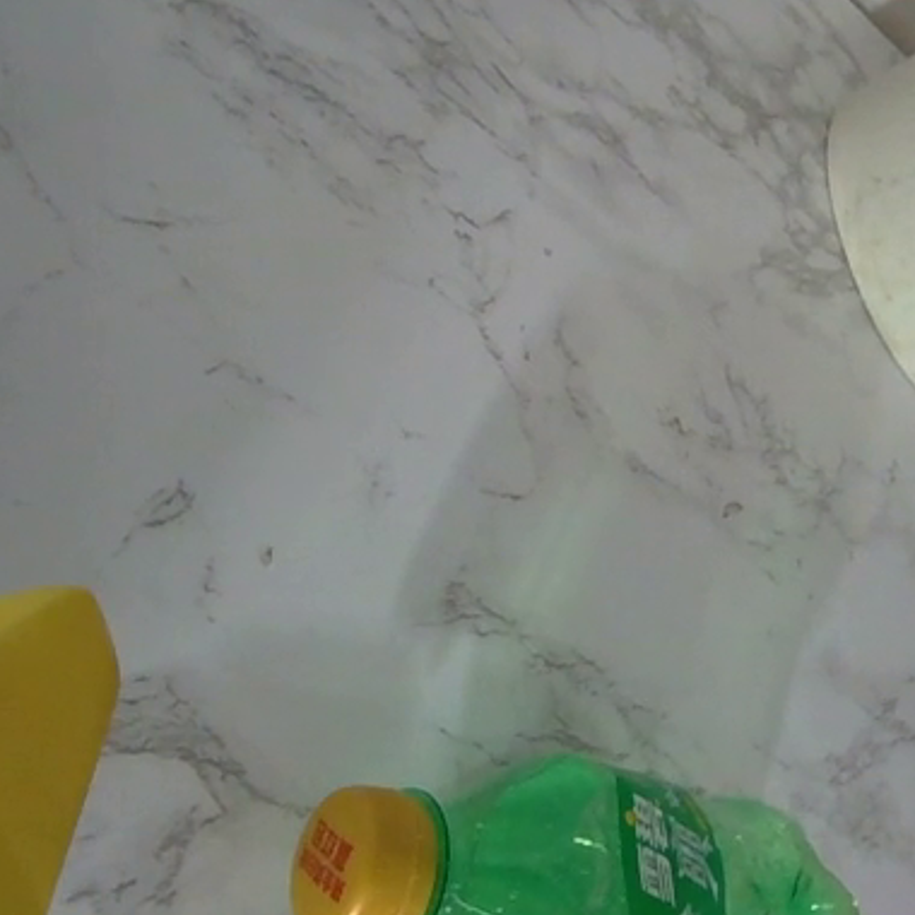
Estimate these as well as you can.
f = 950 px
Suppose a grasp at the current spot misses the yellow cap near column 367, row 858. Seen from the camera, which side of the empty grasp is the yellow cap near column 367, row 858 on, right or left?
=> Left.
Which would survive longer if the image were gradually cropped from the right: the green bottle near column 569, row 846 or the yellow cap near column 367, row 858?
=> The yellow cap.
